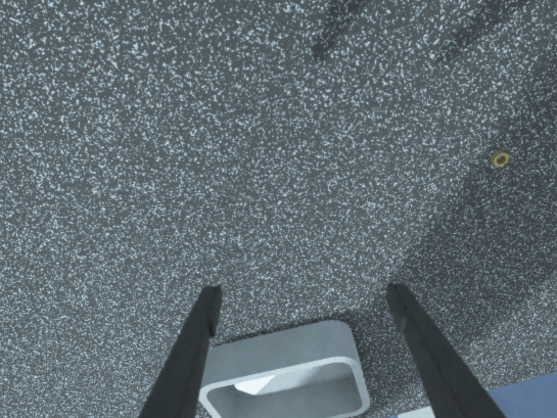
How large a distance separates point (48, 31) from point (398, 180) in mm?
236

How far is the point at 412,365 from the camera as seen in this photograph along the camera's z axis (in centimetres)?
34.8

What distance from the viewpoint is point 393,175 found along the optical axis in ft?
0.760

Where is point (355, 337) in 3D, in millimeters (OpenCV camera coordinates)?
(78, 131, 322)

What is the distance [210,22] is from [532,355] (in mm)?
447

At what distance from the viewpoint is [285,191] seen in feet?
0.779

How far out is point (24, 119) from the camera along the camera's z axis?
210 millimetres

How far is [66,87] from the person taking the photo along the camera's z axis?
20.0 centimetres

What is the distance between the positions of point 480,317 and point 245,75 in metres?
0.313

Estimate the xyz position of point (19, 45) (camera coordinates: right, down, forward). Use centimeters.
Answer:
(-14.6, -9.3, 18.9)

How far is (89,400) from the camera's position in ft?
1.204

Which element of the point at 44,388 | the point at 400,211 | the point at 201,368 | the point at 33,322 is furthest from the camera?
the point at 44,388

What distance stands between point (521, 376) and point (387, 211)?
0.302 m

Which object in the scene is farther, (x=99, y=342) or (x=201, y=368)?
(x=99, y=342)

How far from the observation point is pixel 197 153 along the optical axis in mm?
222

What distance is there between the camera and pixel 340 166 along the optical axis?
22.8cm
